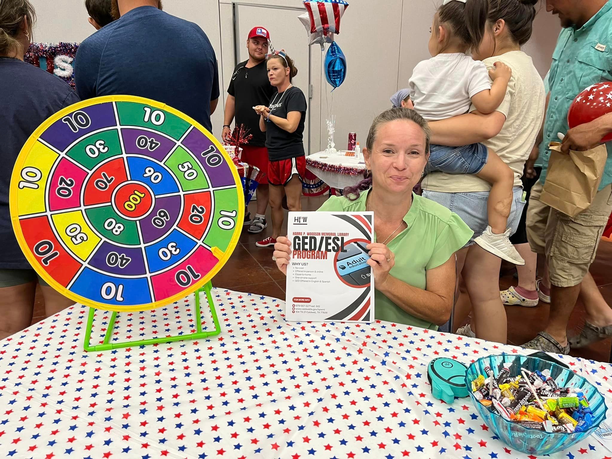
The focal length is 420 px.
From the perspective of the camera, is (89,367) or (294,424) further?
(89,367)

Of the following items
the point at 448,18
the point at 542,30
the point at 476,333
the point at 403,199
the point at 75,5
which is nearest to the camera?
the point at 403,199

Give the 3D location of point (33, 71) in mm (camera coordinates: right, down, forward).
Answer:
(-936, -542, 1437)

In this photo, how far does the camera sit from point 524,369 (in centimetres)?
88

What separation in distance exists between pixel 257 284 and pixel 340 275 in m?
2.24

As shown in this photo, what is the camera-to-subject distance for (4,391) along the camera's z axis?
0.92 metres

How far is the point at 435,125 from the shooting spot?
1.71 metres

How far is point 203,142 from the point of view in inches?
43.4

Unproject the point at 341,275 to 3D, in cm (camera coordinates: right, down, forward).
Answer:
(10, 12, 112)

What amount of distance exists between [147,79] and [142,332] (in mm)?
815

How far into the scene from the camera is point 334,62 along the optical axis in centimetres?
440

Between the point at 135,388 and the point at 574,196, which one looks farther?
the point at 574,196

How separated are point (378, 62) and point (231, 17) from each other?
2.39m

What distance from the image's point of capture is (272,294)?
3.11 meters

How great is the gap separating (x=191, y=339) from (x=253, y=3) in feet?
17.6

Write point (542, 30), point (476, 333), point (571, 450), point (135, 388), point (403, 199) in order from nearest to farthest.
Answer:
1. point (571, 450)
2. point (135, 388)
3. point (403, 199)
4. point (476, 333)
5. point (542, 30)

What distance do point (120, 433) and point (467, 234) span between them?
1.09m

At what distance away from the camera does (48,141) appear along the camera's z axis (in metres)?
1.00

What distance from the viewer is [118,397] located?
911 mm

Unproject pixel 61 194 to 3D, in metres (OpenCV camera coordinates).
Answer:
(-0.60, -0.09, 1.03)

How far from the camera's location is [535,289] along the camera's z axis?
3045mm

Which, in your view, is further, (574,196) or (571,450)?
(574,196)

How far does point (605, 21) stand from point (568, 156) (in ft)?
2.04
